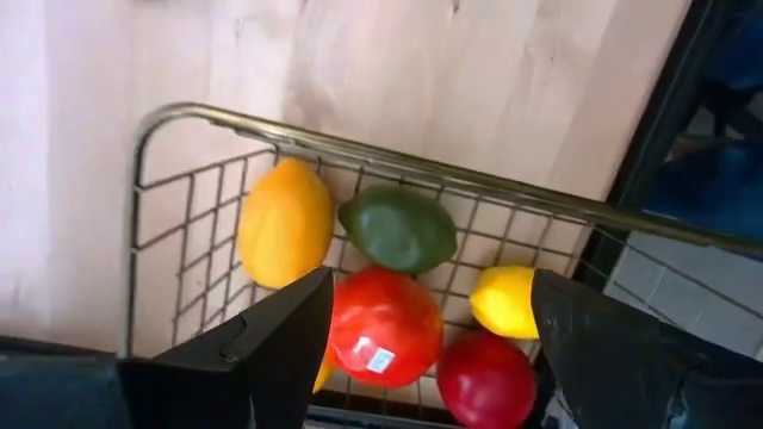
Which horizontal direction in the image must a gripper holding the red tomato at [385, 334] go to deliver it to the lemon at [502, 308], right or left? Right.
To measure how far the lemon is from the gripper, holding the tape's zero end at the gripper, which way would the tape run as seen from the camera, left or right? Right.
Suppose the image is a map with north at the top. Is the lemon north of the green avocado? No.
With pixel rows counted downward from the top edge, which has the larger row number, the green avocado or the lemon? The lemon.
